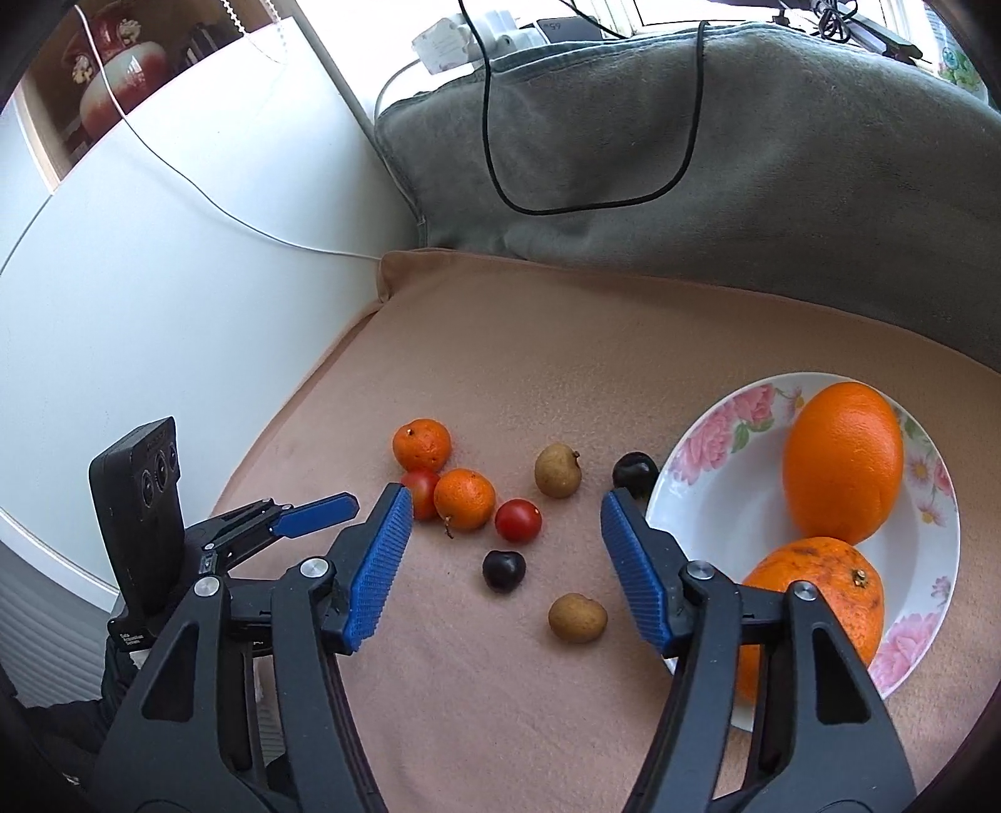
A grasp on the small tomato requires a jaw opening of about 1.0 inches.
The direct distance between the floral plate at (707, 438) and the longan at (577, 618) works out to 4.2 inches.
The distance from the camera to the small tomato comes out to 7.8 inches.
